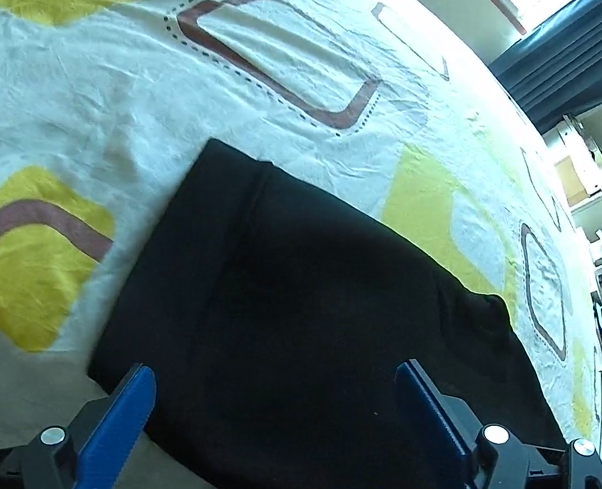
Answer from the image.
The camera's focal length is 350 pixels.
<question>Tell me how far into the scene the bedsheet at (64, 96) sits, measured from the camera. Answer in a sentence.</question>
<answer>The scene depth at the bedsheet at (64, 96) is 16.7cm.</answer>
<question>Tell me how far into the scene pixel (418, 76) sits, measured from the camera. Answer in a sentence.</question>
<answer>The scene depth at pixel (418, 76) is 52.7cm.</answer>
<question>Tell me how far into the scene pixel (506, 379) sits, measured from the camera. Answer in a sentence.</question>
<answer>The scene depth at pixel (506, 379) is 28.2cm.</answer>
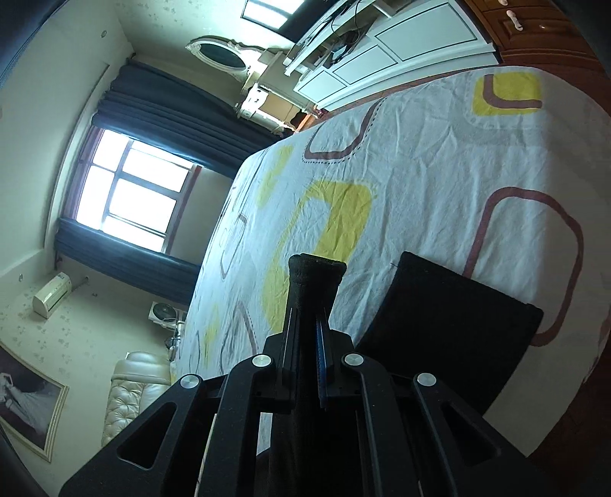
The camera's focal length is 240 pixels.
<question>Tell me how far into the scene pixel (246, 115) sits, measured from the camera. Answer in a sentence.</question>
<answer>The scene depth at pixel (246, 115) is 238.2cm.</answer>
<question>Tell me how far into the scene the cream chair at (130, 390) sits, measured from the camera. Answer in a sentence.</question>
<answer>The scene depth at the cream chair at (130, 390) is 125.0cm.</answer>
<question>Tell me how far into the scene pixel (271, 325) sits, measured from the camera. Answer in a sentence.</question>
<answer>The scene depth at pixel (271, 325) is 35.1cm.</answer>
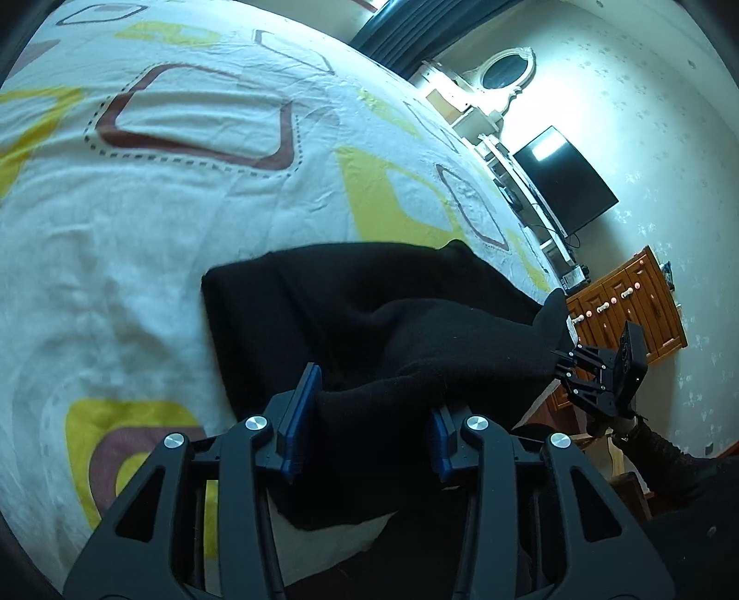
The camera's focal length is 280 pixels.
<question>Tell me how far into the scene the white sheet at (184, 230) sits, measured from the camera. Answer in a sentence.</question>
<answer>The scene depth at the white sheet at (184, 230) is 14.5cm.</answer>
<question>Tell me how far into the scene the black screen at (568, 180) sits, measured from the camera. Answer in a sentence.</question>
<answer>The scene depth at the black screen at (568, 180) is 156.9cm.</answer>
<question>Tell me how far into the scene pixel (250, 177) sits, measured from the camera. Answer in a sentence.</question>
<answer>The scene depth at pixel (250, 177) is 20.3cm.</answer>
